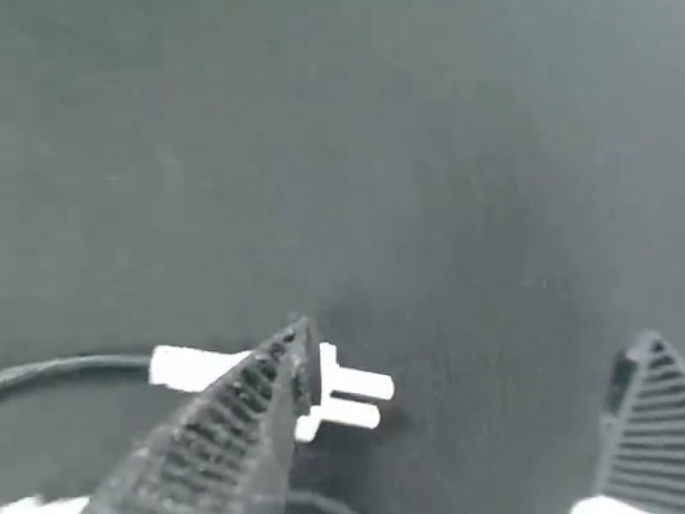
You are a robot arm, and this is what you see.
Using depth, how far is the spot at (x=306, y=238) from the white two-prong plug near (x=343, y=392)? Approx. 4.7 centimetres.
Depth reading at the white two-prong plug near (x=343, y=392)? Approx. 17.3 centimetres.
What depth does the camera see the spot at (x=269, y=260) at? Approx. 17.5 centimetres.
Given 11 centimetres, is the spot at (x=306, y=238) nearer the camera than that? No.
